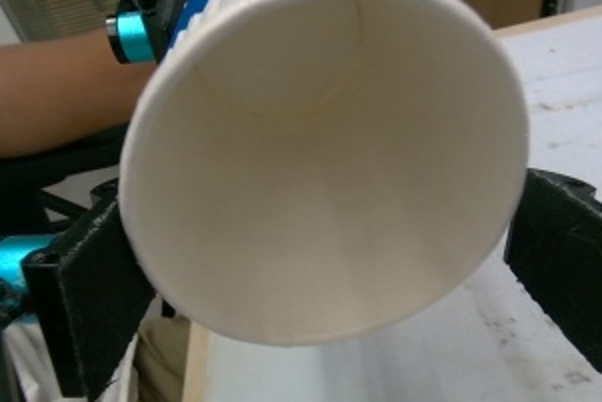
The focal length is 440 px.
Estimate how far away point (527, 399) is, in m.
0.18
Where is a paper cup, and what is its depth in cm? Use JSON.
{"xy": [325, 155], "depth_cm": 13.9}
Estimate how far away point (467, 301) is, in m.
0.22
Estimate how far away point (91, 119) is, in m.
0.35
